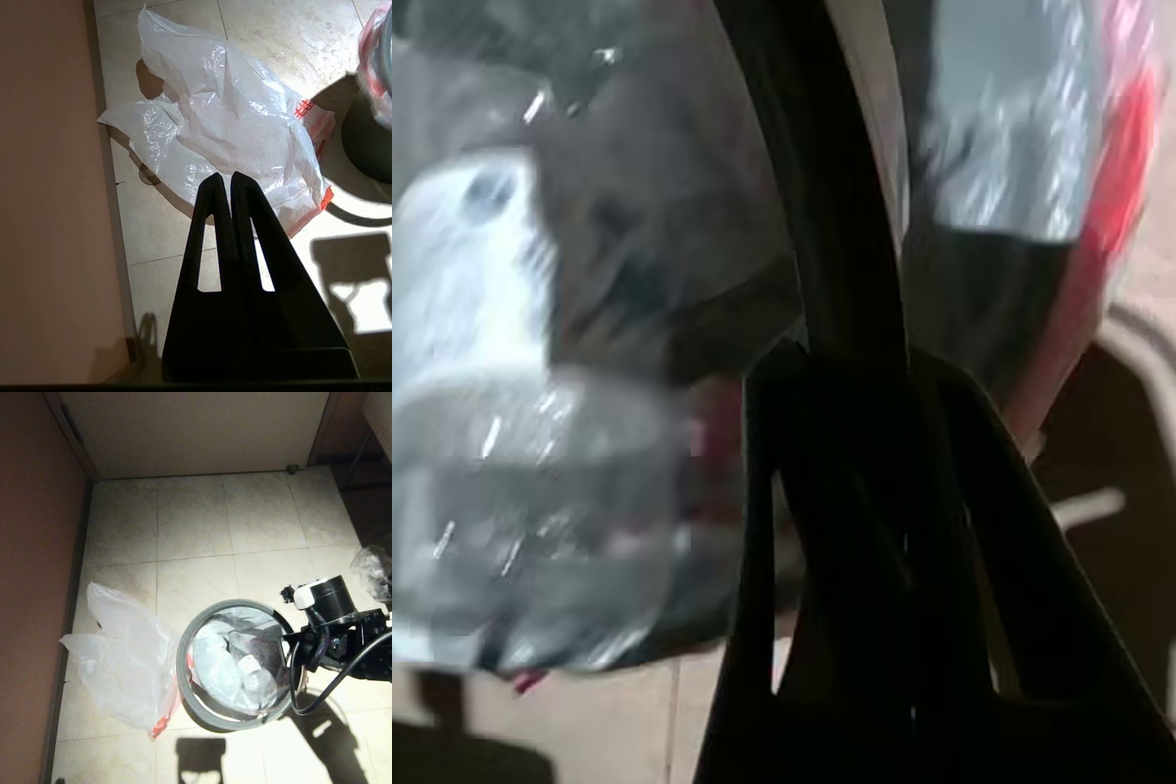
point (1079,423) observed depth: 0.507 meters.
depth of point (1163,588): 0.533 meters.
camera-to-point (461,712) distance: 0.572 meters.
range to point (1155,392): 0.500 meters.
